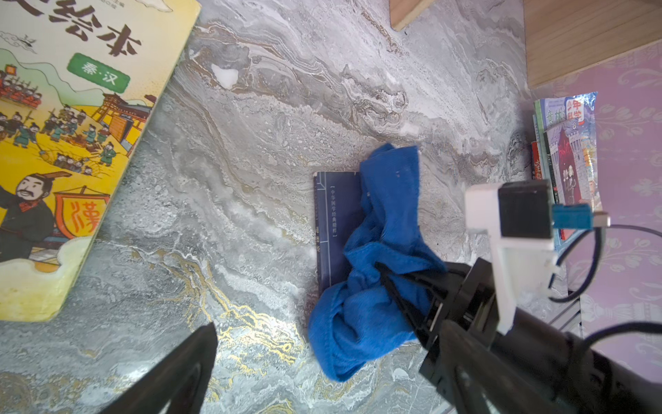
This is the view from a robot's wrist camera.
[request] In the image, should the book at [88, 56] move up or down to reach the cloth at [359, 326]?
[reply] down
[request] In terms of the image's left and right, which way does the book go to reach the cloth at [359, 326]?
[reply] right
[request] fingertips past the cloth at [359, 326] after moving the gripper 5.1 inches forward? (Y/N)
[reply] Y
